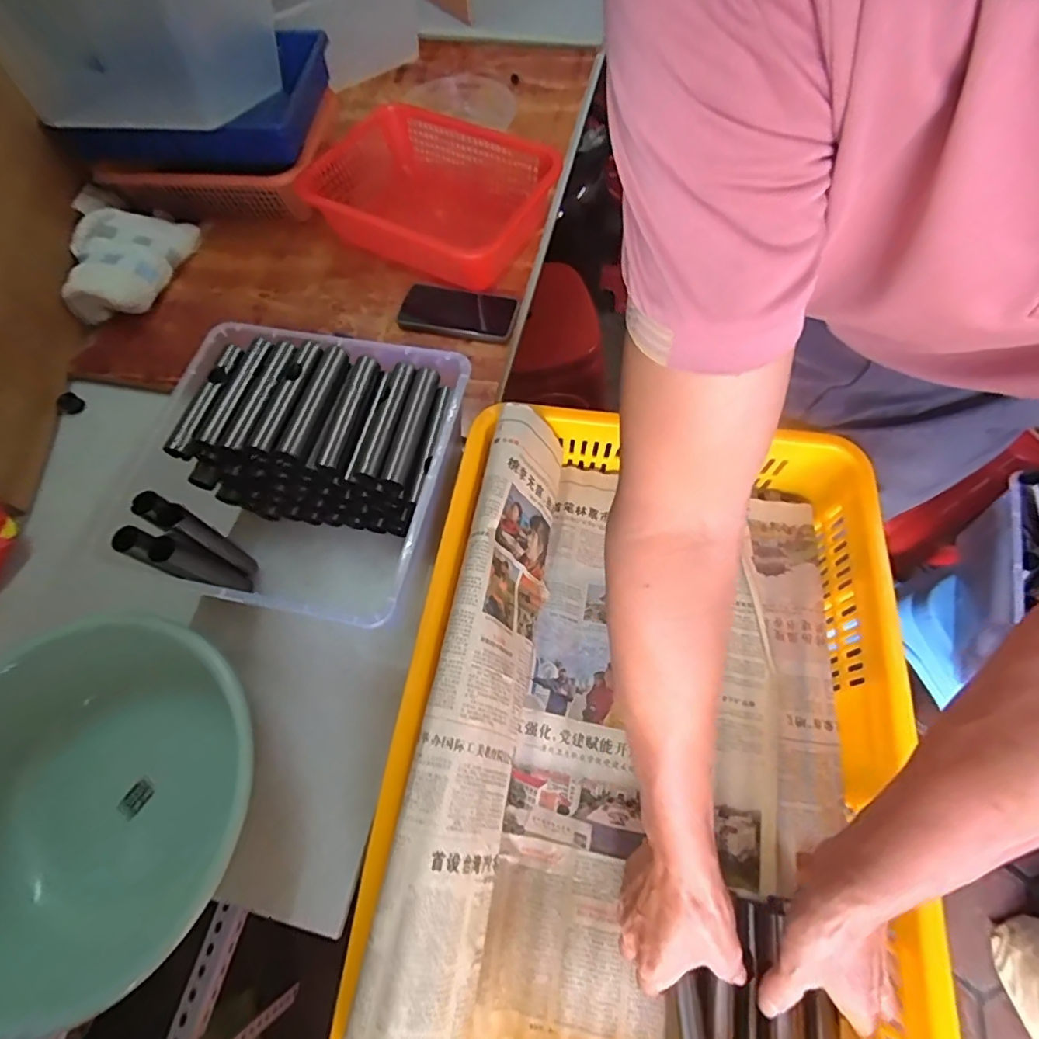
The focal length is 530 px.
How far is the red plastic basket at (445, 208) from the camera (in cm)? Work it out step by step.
Endpoints: (312, 162), (538, 232)
True span ≈ 35.7 cm
Span in the image = √((538 - 312)² + (232 - 162)²) = 237 px
Depth = focal length × true span / span in the image = 530 × 35.7 / 237 = 79.8 cm
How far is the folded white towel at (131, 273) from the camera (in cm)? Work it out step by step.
Endpoints: (70, 244), (199, 244)
True span ≈ 18.9 cm
Span in the image = 199 - 70 = 129 px
Depth = focal length × true span / span in the image = 530 × 18.9 / 129 = 77.7 cm
